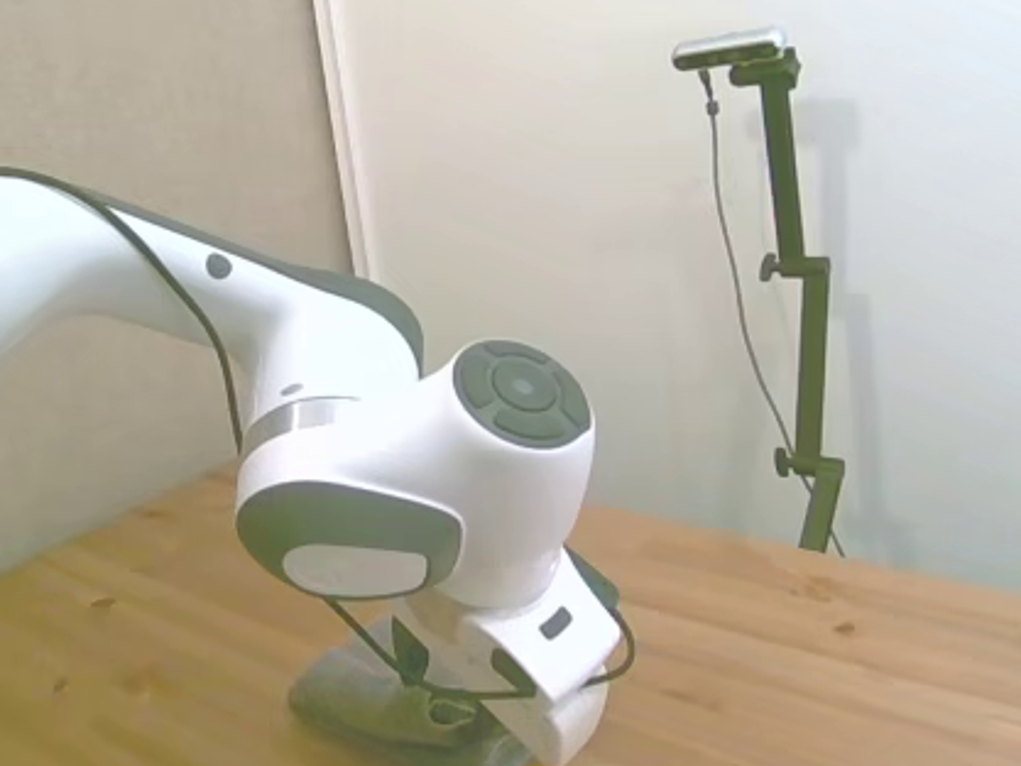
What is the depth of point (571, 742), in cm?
53.9
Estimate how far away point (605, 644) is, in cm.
53.1
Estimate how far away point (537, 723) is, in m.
0.561
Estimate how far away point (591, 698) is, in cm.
53.9
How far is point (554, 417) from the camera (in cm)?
44.4
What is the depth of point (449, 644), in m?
0.600
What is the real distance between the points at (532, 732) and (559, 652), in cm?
8.3
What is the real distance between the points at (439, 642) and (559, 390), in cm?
23.3
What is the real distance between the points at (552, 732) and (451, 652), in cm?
8.3
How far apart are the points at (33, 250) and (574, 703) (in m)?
0.367
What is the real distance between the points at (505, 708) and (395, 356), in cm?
23.4
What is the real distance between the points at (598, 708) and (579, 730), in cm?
1.8
